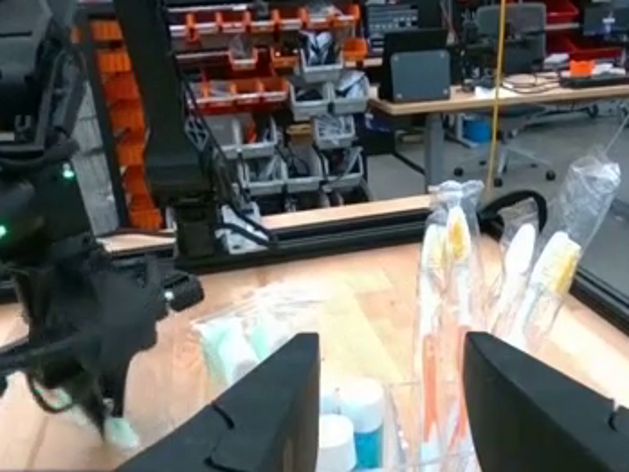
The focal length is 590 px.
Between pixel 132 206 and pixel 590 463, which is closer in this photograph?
pixel 590 463

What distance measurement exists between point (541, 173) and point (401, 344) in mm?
3412

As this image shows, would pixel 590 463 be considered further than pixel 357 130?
No

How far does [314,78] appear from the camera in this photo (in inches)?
90.95

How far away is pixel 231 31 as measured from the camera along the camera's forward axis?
224.1cm

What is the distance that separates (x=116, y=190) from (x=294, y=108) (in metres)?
1.001

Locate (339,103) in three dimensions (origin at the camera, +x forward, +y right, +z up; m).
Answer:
(2.328, 0.102, 0.522)

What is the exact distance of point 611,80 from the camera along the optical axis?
2.587 meters

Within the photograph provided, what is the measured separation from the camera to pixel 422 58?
91.13 inches

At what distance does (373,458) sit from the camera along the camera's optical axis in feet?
0.956

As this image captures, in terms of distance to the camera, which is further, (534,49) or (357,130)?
(534,49)

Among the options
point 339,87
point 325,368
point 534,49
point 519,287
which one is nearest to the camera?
point 519,287

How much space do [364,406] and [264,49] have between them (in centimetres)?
218.6

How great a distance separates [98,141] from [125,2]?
7.619ft

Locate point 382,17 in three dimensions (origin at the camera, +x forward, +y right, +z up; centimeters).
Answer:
(322.7, 37.8, 120.0)

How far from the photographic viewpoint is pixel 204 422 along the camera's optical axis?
7.0 centimetres

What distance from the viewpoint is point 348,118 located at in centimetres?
240.4

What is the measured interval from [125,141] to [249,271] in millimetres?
2192

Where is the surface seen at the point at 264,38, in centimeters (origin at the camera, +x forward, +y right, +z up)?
(229.4, -19.4, 76.3)

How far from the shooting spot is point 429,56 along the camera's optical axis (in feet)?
7.598

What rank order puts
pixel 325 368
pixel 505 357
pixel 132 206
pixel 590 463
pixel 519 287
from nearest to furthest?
1. pixel 590 463
2. pixel 505 357
3. pixel 519 287
4. pixel 325 368
5. pixel 132 206

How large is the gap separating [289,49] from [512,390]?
2369 mm

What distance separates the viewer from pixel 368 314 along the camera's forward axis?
576 millimetres
